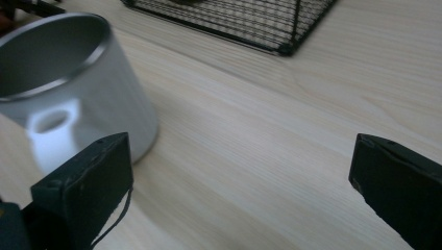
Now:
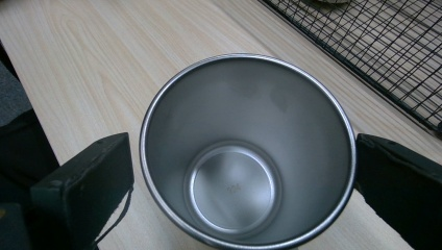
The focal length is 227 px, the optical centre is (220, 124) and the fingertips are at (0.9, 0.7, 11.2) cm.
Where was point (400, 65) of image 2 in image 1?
[247, 18]
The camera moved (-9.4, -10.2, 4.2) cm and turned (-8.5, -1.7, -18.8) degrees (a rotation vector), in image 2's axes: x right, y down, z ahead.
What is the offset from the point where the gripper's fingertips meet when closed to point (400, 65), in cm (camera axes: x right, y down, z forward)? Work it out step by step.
Match in image 1: (247, 18)
Lens distortion: small
Without the rotation = (247, 18) rotated by (8.5, 1.7, 18.8) degrees = (298, -9)
Parallax in x = 298 − 400 = -102 px
Pixels from centre = 298 − 220 = 78 px
Depth = (focal length × move right − pixels from centre × move ahead) / parallax = (227 × (-9.4) − 78 × 4.2) / (-102) = (-2133.8 − 327.6) / (-102) = -2461.4 / (-102) = 24.1 cm
Right of the camera ≈ 19.3 cm
Down from the camera ≈ -6.4 cm
From the fingertips = (right, down, depth) − fingertips = (19.3, -6.4, 24.1) − (0.9, 0.7, 11.2) = (18.4, -7.1, 12.9) cm
If I closed now, would that point be between the fingertips? no
